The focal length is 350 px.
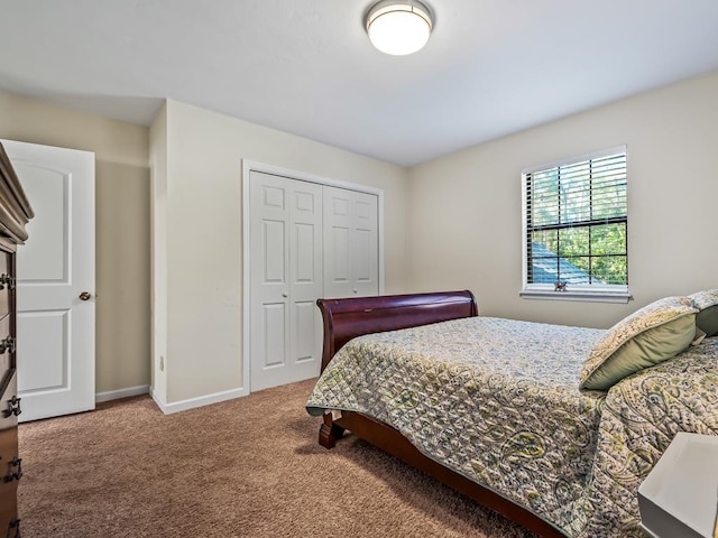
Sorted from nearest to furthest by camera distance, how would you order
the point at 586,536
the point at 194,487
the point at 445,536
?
the point at 586,536
the point at 445,536
the point at 194,487

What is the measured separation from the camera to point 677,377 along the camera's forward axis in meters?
1.00

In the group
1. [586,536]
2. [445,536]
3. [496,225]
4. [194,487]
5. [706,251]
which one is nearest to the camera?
[586,536]

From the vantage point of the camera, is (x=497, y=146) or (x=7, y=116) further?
(x=497, y=146)

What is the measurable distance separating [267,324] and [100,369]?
1374 millimetres

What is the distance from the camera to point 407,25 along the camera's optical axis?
1.79 meters

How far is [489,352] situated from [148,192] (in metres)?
3.10

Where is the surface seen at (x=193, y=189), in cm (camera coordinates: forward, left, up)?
(278, 131, 63)

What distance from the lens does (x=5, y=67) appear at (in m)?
2.24

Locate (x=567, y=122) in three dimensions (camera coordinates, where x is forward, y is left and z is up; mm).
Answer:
(3035, -1802, 1267)

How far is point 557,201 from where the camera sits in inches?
125

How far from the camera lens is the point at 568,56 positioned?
2.17 meters

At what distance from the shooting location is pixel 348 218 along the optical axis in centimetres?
388

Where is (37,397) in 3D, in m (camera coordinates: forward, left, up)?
(2.49, 2.28, -0.91)

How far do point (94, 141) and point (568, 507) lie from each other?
150 inches

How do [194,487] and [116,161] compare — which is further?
[116,161]

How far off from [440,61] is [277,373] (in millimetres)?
2831

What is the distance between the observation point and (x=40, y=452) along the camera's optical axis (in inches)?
80.0

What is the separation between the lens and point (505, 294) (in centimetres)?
347

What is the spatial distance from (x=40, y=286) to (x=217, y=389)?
1.46 metres

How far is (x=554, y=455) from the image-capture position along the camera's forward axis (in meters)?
1.14

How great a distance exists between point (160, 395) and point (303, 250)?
1710 mm

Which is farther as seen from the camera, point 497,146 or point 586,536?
point 497,146
